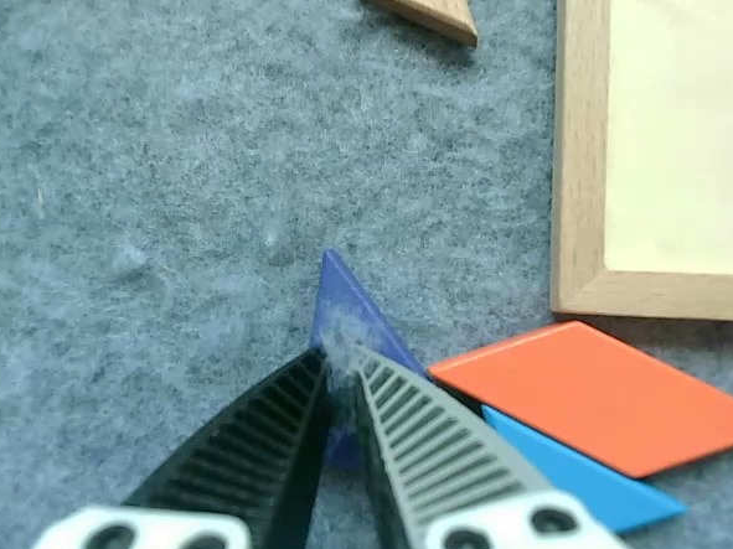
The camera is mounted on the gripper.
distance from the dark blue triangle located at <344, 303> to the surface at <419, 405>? 33 mm or so.
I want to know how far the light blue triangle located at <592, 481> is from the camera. Close to 117 mm.
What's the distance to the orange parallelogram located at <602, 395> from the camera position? Estimated at 117 mm.
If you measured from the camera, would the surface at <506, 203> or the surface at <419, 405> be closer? The surface at <419, 405> is the nearer one.
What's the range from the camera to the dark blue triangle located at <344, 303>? About 125 mm from the camera.
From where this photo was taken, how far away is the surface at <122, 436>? Approximately 135 mm.
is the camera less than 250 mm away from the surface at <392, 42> Yes
